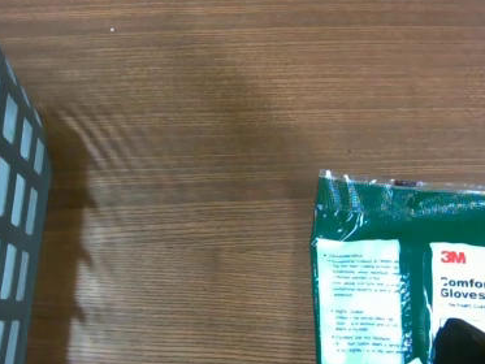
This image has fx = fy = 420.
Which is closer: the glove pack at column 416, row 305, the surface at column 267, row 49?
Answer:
The glove pack at column 416, row 305.
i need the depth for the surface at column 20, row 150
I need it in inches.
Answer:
Approximately 8.6 inches.
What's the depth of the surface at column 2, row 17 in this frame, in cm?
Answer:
Approximately 33.5 centimeters.
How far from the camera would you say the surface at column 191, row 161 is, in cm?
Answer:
Approximately 30.2 centimeters.
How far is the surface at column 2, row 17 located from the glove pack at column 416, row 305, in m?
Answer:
Approximately 0.376 meters.
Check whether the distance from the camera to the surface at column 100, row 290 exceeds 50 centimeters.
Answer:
No.
